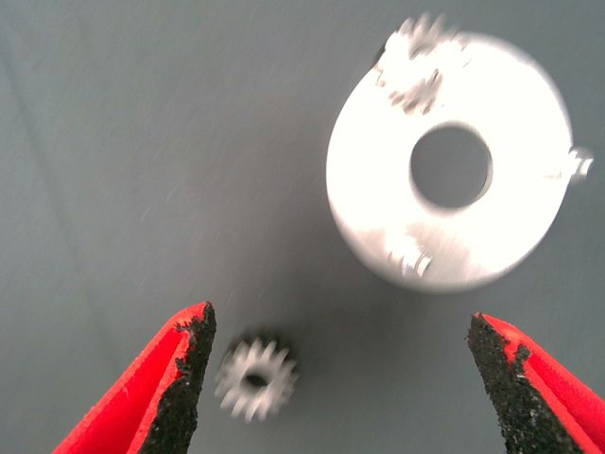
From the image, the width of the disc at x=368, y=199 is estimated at 0.13 metres.
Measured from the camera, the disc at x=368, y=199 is 0.20 metres away.
